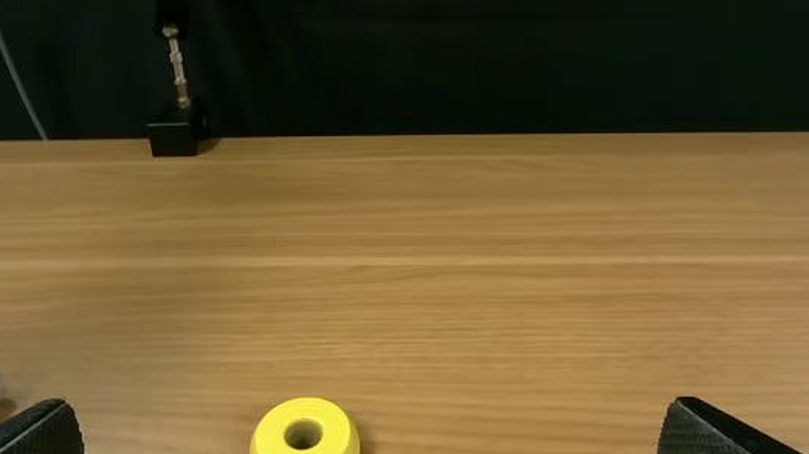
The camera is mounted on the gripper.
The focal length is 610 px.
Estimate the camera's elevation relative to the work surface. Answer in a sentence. The lens's height over the work surface is 237 mm.
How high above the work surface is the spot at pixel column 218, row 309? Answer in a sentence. The spot at pixel column 218, row 309 is 0 mm above the work surface.
